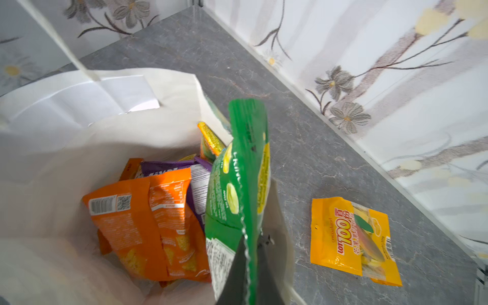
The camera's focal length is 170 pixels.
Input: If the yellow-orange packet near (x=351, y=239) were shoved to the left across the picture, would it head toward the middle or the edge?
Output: the middle
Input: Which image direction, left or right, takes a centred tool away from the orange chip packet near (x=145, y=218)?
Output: right
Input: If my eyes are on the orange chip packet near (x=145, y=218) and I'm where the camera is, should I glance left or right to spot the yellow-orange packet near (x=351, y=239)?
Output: right
